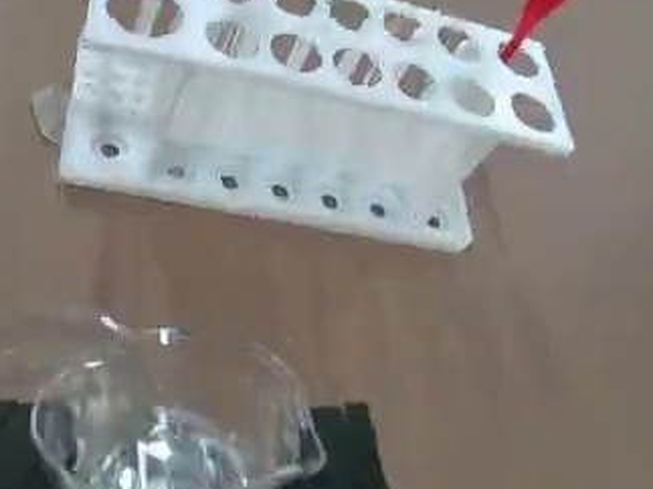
Prompt: Say which is nearer to the lens: pixel x=318, y=59 or pixel x=643, y=219. Answer in a sentence.
Response: From the camera's viewpoint, the closer of pixel x=318, y=59 and pixel x=643, y=219 is pixel x=318, y=59.

Prompt: Find the depth of pixel x=379, y=409. Measure in millimeters. Answer in a sentence.
Response: The distance between the lens and pixel x=379, y=409 is 368 mm.

Prompt: Camera distance of pixel x=571, y=190 in millimeters? Answer in a sentence.
Response: The z-distance from the camera to pixel x=571, y=190 is 502 mm.

Prompt: Say which is more distant from the camera: pixel x=259, y=267 or pixel x=306, y=453. Answer in a sentence.
Response: Between pixel x=259, y=267 and pixel x=306, y=453, the object deeper in the scene is pixel x=259, y=267.

